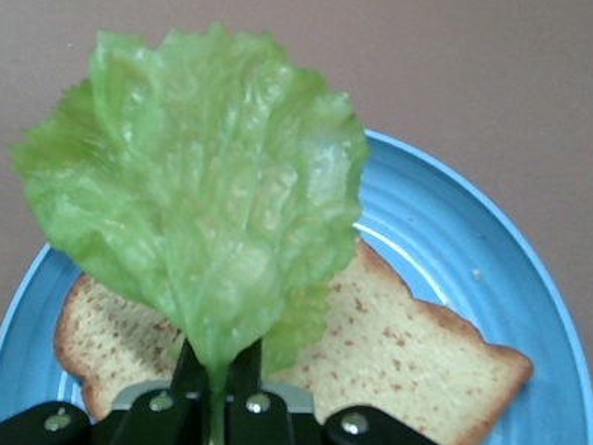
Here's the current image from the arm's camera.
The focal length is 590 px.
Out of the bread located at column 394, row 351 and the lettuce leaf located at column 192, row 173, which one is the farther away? bread
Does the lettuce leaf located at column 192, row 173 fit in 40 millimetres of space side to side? No.
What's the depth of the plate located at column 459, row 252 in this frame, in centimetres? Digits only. 21.4
